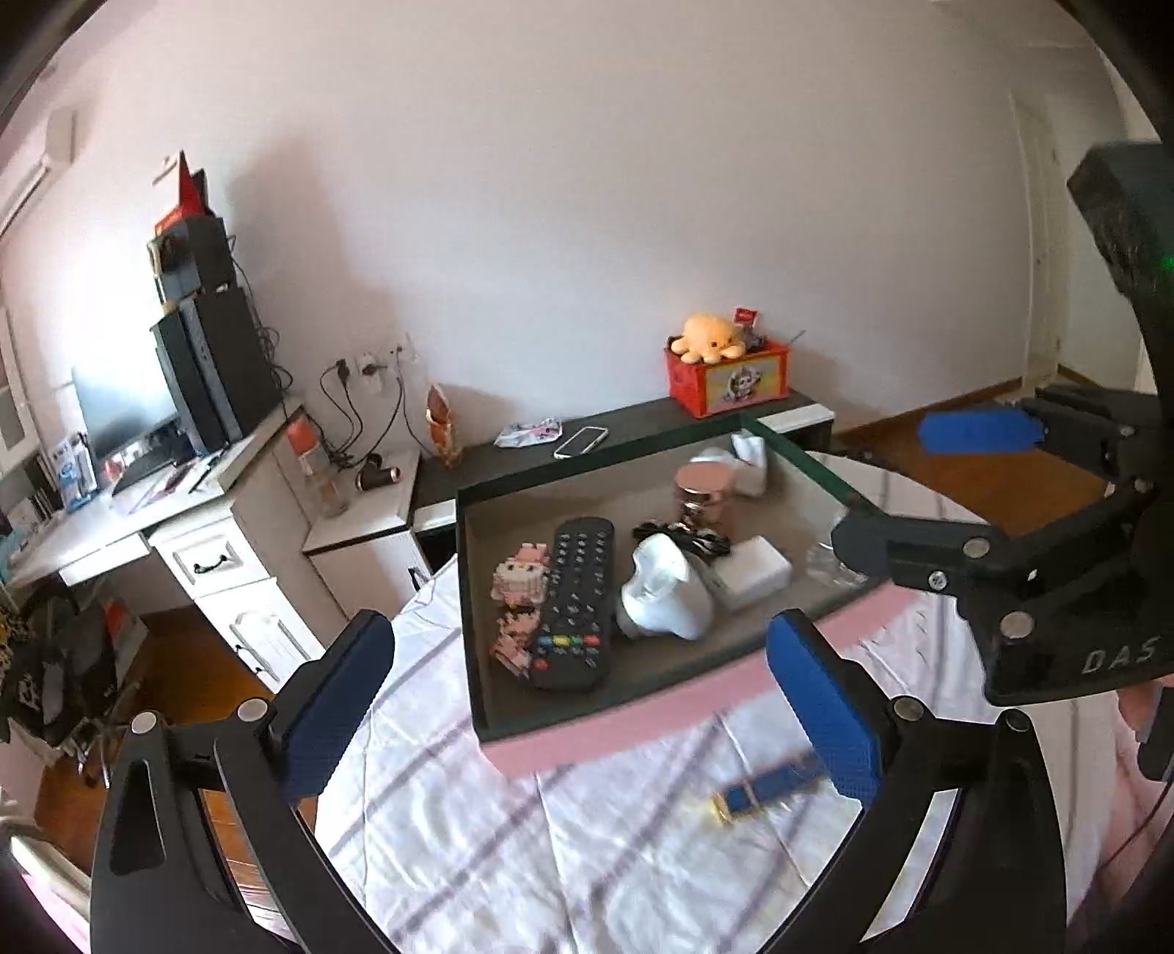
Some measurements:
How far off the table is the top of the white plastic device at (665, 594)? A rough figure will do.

6 cm

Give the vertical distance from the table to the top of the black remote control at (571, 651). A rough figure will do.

4 cm

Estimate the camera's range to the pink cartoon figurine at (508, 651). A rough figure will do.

26 cm

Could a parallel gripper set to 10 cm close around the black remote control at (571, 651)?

yes

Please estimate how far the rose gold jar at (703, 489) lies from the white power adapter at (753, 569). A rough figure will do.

7 cm

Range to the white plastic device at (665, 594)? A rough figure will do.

24 cm

